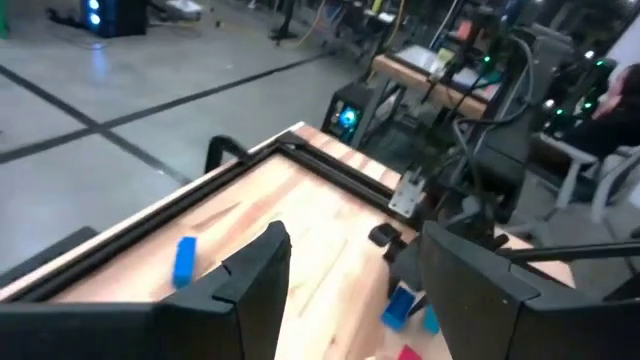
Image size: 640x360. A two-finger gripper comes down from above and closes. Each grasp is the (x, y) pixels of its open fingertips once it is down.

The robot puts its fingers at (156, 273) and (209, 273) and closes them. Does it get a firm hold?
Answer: Yes

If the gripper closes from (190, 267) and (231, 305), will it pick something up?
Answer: No

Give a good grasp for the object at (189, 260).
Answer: [[166, 266], [201, 268]]

